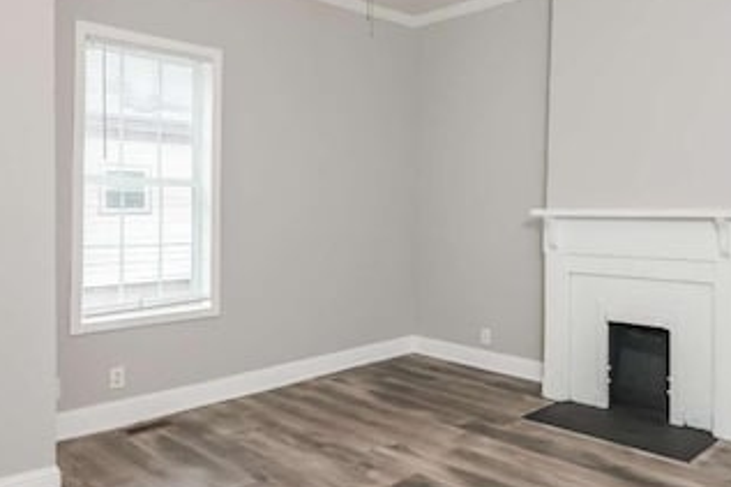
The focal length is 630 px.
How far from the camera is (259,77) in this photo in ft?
15.1

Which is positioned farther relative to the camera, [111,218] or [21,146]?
[111,218]

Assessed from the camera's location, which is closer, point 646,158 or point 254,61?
point 646,158

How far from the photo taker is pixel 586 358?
4.07m

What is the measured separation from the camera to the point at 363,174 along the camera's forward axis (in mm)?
5254

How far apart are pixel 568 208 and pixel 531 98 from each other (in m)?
1.04

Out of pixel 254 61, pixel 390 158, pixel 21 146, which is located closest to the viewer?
pixel 21 146

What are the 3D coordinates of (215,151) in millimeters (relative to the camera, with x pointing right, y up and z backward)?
(-952, 631, -4405)

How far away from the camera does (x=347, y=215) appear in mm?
5169

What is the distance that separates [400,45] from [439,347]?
2.63 metres

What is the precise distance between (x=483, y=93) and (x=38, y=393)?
356 centimetres

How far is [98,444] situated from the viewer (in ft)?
12.7

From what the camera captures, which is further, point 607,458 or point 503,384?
point 503,384

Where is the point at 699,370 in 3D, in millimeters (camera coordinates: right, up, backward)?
(1954, -736, -3481)

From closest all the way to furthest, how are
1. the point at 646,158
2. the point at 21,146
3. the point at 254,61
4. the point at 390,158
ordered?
the point at 21,146 → the point at 646,158 → the point at 254,61 → the point at 390,158

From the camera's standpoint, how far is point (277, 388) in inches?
187

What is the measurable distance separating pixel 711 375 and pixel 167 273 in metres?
3.43

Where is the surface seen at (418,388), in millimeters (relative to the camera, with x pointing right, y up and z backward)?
(415, -1019, -4590)

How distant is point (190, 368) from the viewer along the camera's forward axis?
440 cm

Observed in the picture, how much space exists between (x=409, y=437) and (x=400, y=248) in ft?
7.02

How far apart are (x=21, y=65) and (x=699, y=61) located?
11.3ft

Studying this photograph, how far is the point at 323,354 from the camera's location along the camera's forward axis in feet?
16.6

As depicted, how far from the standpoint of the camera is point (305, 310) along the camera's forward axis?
4953mm
